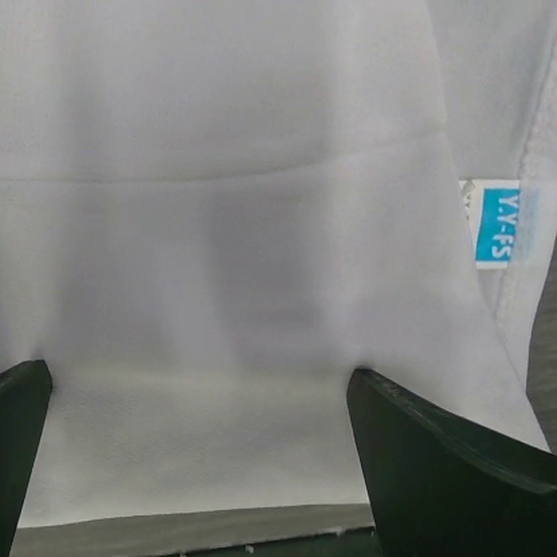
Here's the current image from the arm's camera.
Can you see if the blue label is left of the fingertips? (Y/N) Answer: N
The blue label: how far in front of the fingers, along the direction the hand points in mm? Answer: 38 mm
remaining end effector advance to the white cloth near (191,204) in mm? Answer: 30 mm
